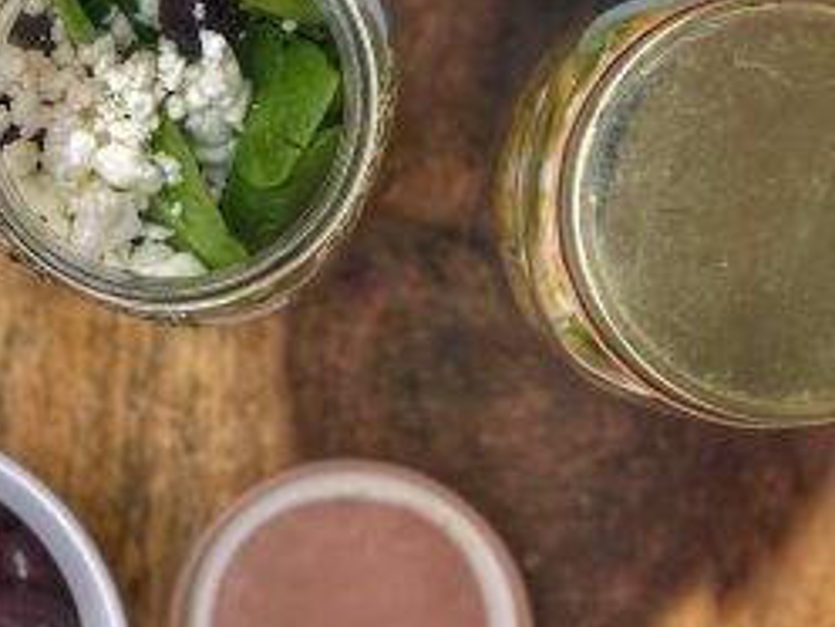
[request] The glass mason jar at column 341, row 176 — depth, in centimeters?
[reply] 64.3 cm.
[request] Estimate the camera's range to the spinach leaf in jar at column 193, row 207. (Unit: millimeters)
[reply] 648 mm.
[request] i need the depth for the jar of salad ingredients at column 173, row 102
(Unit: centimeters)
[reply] 65.0 cm.
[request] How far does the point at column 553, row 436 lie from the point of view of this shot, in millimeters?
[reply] 735 mm.
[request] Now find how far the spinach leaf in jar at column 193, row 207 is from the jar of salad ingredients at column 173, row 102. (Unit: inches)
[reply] 0.8 in.
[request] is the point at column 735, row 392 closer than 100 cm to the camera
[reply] Yes.
